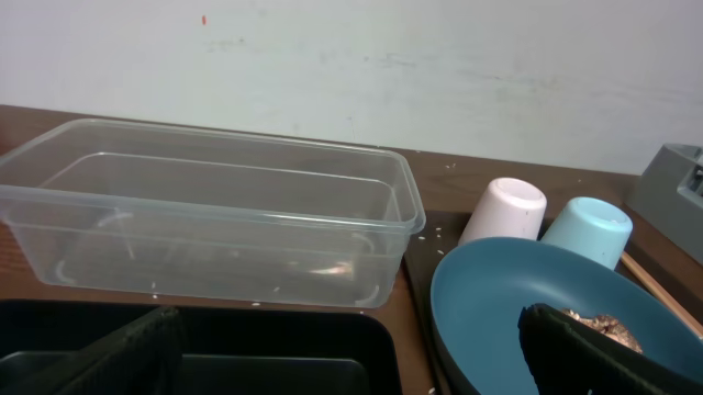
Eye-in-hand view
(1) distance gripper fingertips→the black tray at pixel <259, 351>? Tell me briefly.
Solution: 190mm away.
